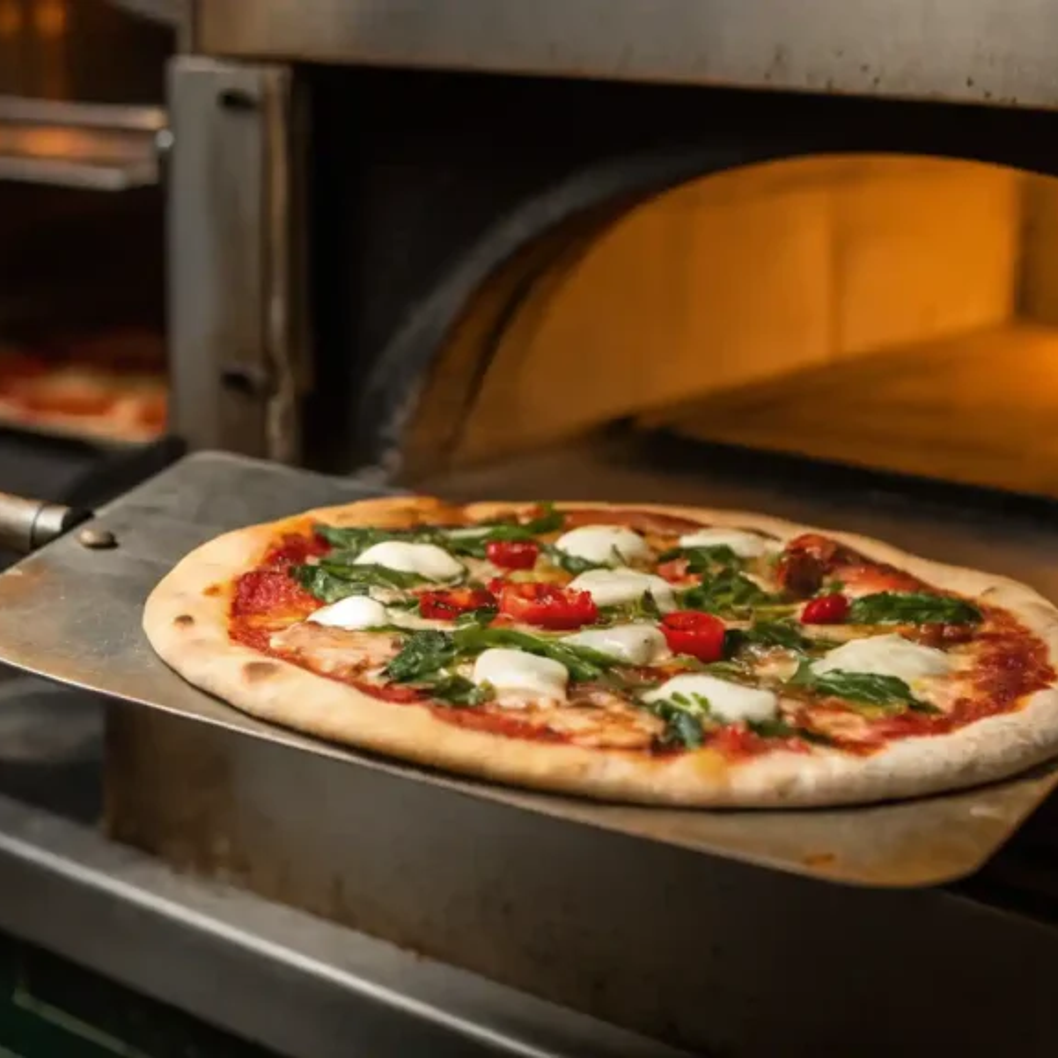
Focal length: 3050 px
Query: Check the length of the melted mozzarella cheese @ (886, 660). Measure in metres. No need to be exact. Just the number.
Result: 0.05
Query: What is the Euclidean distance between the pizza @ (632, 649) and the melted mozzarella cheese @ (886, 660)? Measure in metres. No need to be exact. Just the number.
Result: 0.08
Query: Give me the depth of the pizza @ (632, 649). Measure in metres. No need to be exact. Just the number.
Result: 0.99
